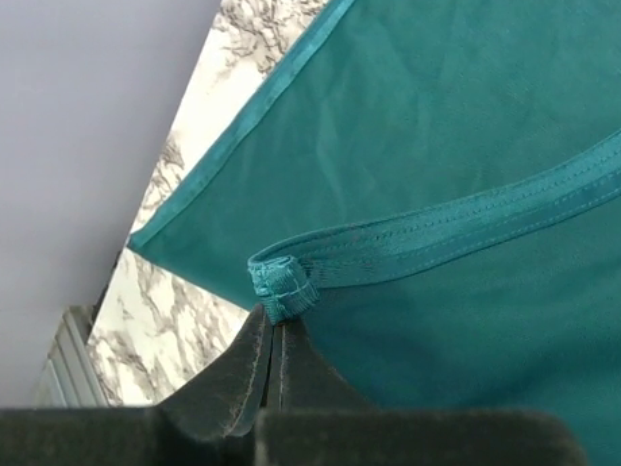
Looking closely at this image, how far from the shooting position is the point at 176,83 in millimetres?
459

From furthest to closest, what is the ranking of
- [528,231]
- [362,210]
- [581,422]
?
[362,210]
[528,231]
[581,422]

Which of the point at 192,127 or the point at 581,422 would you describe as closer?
the point at 581,422

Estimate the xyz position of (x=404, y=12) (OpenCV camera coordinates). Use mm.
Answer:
(49, -114, 278)

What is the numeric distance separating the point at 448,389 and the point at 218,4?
35.3 cm

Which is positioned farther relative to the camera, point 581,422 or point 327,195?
point 327,195

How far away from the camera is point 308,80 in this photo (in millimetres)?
324

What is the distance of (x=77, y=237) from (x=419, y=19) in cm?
38.2

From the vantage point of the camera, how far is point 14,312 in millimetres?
519

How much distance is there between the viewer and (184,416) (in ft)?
0.24

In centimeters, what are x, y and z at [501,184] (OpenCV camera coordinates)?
(8.3, -2.1, 23.1)

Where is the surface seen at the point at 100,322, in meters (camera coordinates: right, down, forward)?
(-0.201, 0.086, 0.500)

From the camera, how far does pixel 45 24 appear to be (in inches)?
15.04

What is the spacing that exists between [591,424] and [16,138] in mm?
432

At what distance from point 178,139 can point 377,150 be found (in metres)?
0.21

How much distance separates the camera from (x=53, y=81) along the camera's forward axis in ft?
1.34

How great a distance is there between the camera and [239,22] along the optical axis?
385 millimetres

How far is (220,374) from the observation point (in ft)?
0.31

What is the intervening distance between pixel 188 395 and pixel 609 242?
0.17 metres

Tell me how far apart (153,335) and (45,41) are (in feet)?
0.78

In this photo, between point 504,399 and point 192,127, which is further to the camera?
point 192,127

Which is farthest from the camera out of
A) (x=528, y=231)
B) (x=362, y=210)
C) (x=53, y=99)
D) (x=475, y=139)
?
(x=53, y=99)

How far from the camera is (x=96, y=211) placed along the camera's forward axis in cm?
49.9
